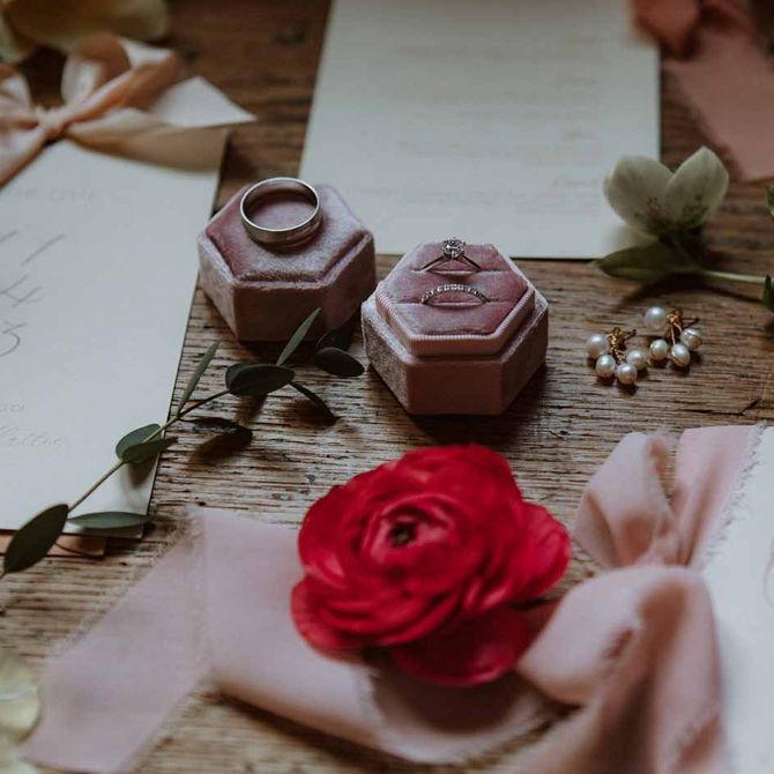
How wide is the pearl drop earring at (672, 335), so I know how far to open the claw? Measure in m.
0.015 m.
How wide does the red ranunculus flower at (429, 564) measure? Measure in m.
0.061 m.
